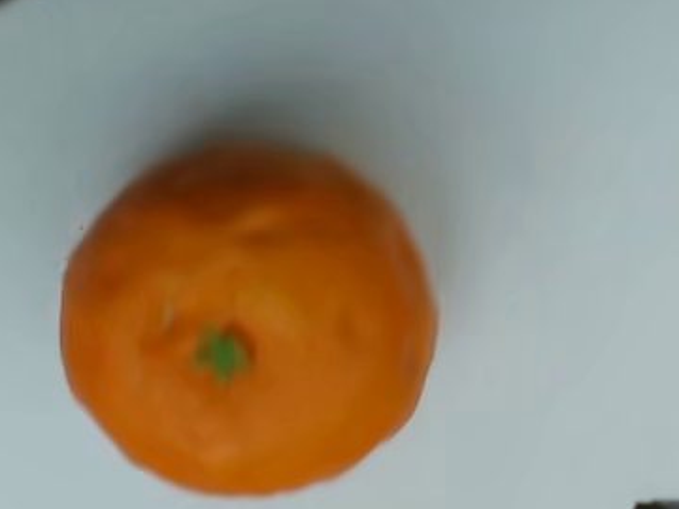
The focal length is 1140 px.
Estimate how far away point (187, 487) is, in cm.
21.9
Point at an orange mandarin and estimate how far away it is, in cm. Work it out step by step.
Position in the image: (246, 317)
Endpoints: (67, 379), (422, 261)
Size in the image = √((422 − 67)² + (379 − 261)²) = 374 px
True size ≈ 7.1 cm
Distance from the camera = focal length × true size ÷ size in the image = 1140 × 7.1 ÷ 374 = 21.6 cm
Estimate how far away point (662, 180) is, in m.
0.237
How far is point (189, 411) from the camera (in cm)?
20.8
